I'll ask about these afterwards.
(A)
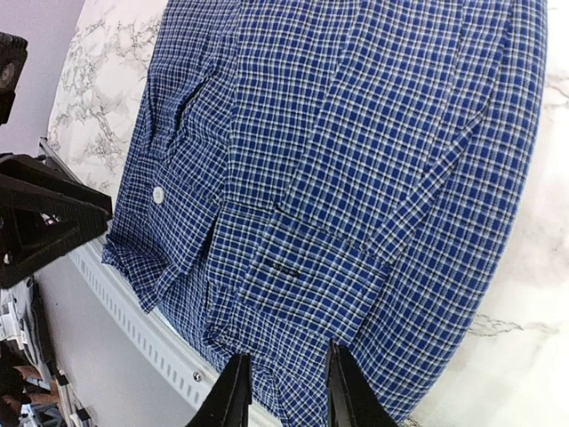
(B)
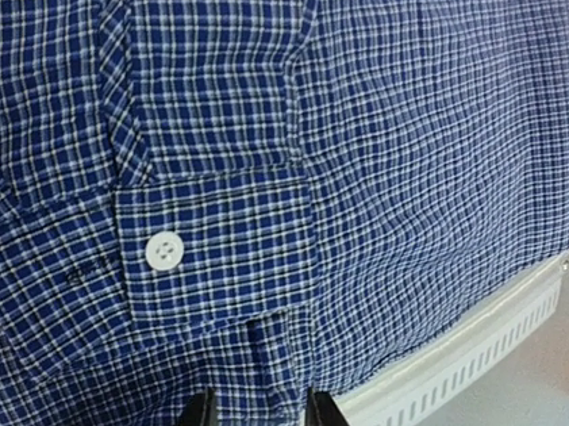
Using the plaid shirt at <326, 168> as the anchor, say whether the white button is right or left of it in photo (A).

Left.

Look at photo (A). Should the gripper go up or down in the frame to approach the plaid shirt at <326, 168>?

Up.

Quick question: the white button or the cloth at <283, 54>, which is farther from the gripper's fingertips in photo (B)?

The cloth.

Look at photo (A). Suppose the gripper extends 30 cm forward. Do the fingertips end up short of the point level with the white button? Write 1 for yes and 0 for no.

0

